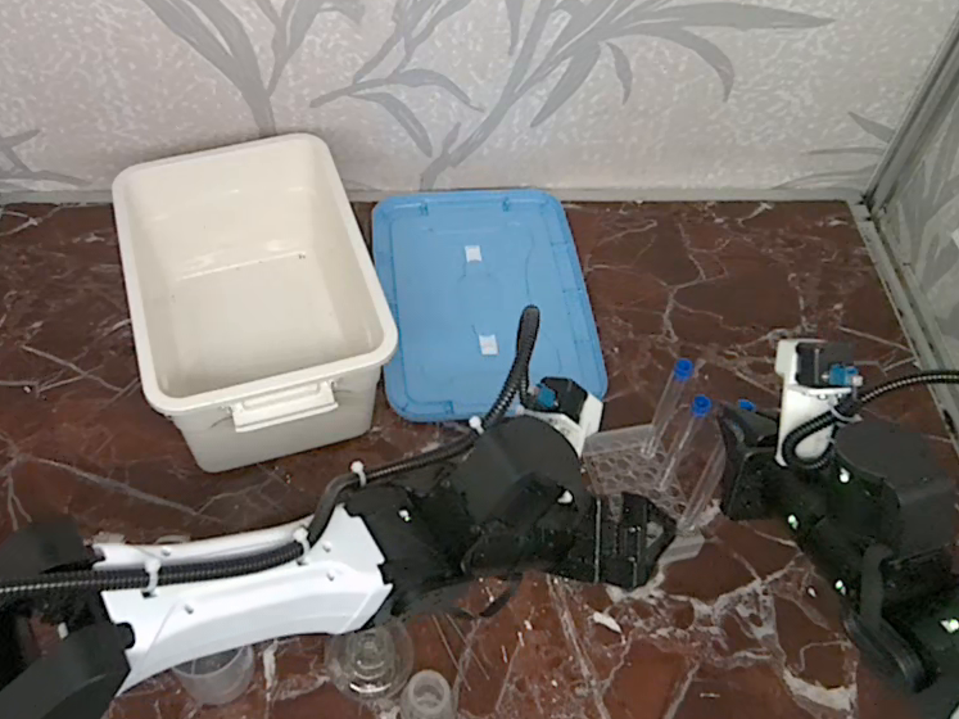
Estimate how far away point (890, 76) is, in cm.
114.7
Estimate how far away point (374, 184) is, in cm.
126.2
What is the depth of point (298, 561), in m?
0.538
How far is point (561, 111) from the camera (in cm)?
118.7
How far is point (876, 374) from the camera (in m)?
1.070
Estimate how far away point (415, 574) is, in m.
0.576
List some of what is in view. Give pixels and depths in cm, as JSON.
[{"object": "white plastic storage bin", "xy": [258, 315], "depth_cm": 111.4}]
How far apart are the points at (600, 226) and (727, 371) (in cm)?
25.1
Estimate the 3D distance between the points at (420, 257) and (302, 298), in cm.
15.4
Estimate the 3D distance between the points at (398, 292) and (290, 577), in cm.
62.5
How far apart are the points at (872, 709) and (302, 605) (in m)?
0.605
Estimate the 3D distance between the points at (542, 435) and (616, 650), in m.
0.351
